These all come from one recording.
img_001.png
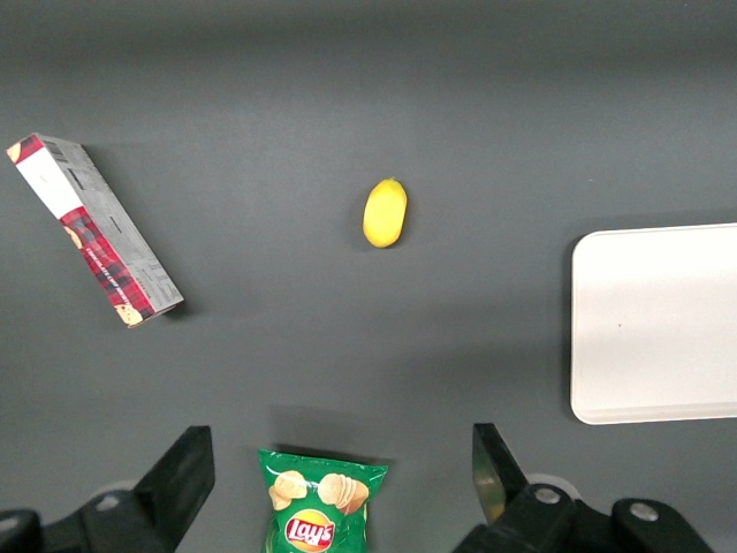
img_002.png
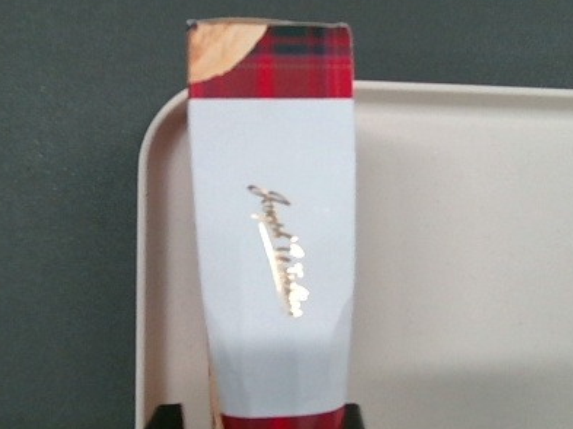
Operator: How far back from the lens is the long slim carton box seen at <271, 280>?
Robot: Approx. 0.124m
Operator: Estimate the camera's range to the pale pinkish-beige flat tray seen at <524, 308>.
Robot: Approx. 0.216m
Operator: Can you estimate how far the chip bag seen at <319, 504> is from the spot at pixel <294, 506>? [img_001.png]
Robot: Approx. 0.034m
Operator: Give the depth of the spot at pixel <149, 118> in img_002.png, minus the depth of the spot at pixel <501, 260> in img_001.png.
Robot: -0.370m
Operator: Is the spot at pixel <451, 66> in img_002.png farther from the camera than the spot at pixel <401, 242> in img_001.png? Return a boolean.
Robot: False
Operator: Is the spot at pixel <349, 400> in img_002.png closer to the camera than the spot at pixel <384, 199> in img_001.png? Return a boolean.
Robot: True
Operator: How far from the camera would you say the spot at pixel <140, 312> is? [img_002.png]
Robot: Approx. 0.186m
